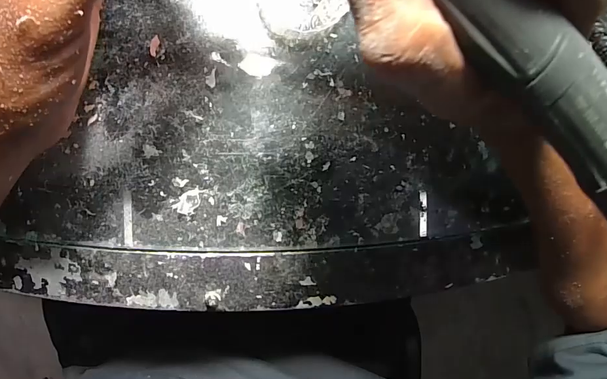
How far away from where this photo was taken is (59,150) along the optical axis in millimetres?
179

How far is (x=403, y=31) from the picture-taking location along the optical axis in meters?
0.080

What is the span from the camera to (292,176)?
0.676 feet

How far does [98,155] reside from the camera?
0.184 metres

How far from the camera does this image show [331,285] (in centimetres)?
21.4

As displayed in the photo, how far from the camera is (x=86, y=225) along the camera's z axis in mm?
186

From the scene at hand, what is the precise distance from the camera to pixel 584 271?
0.189 metres
